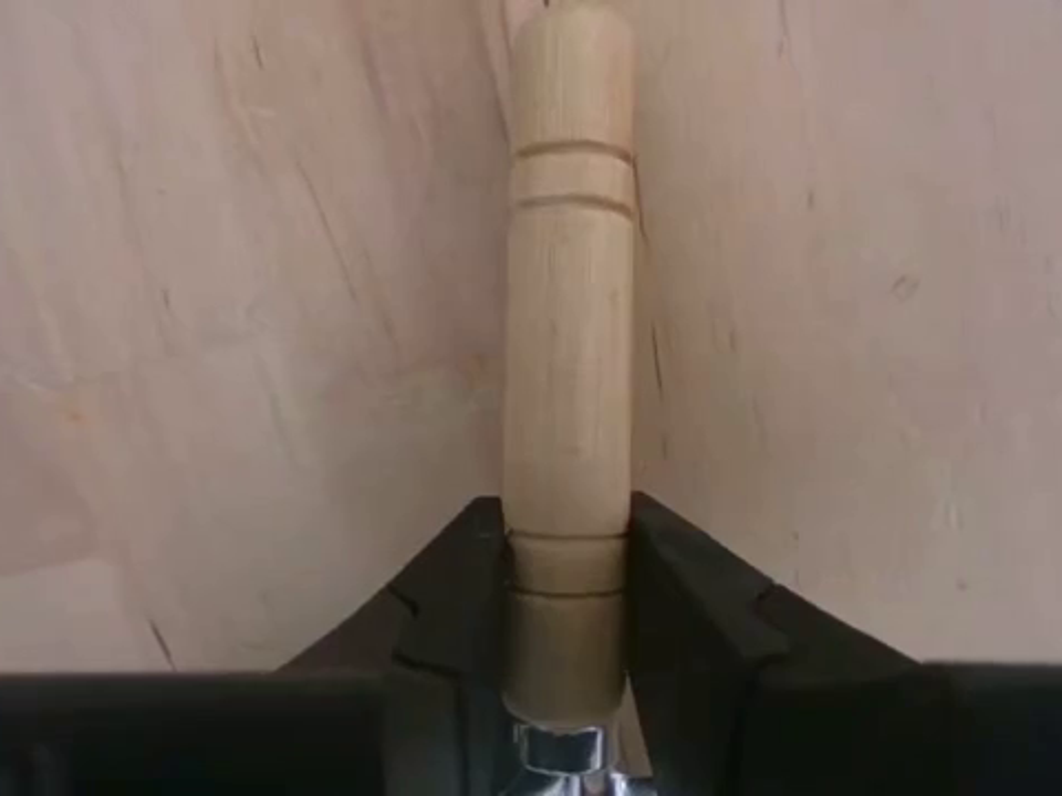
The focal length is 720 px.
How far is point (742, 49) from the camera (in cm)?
10.6
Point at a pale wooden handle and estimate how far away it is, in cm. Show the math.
Location: (574, 177)
Endpoints: (508, 363), (630, 366)
Span in the image = √((630 - 508)² + (366 - 363)²) = 122 px
Actual span ≈ 1.7 cm
Depth = focal length · actual span / span in the image = 720 · 1.7 / 122 = 10.0 cm
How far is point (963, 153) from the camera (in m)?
0.105
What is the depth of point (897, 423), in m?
0.113
